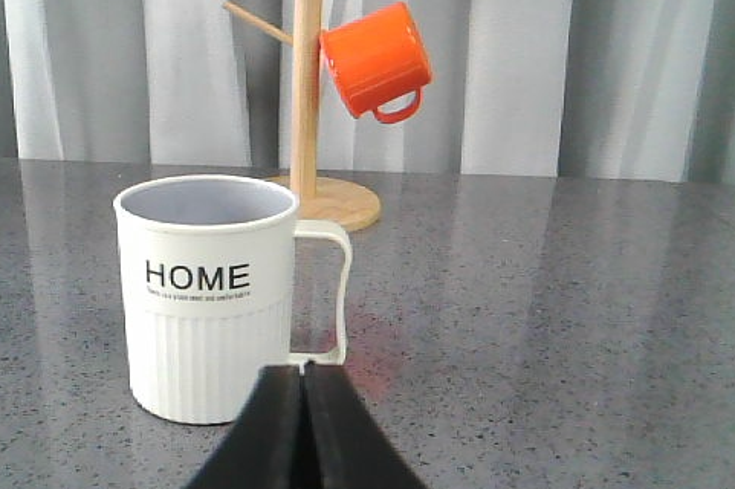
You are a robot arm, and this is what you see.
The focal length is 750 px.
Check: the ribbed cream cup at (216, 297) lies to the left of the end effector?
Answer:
Yes
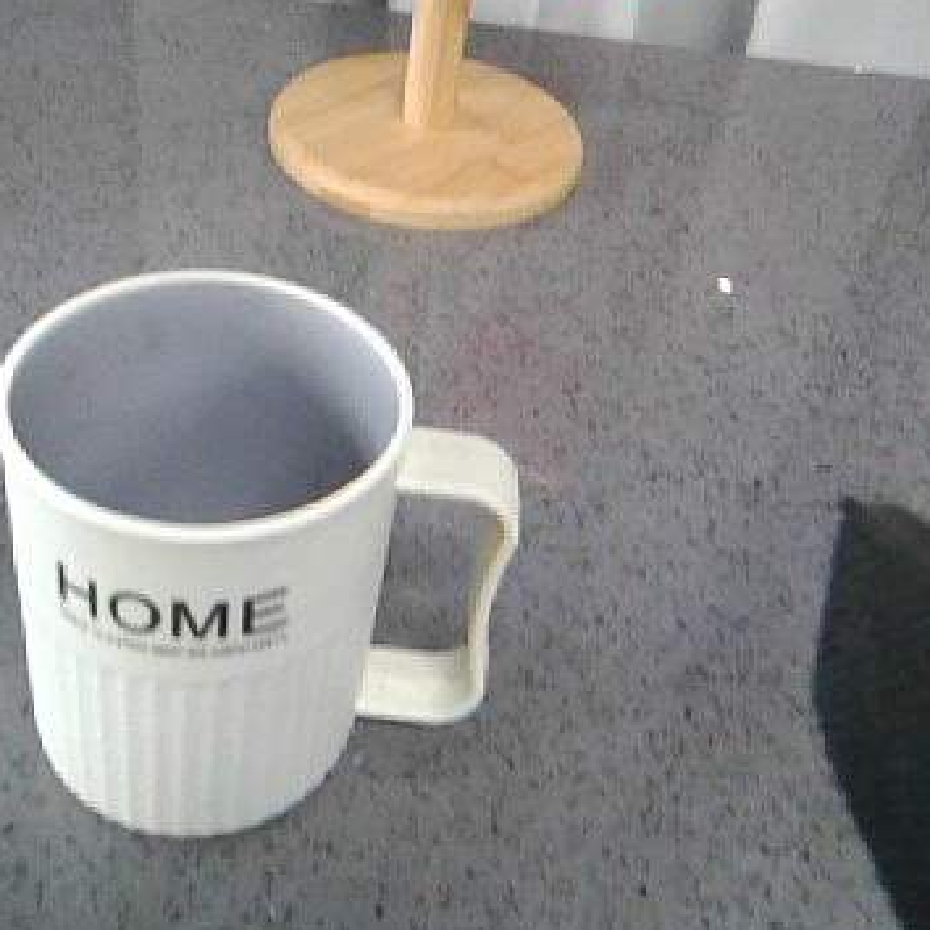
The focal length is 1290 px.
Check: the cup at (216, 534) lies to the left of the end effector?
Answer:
Yes
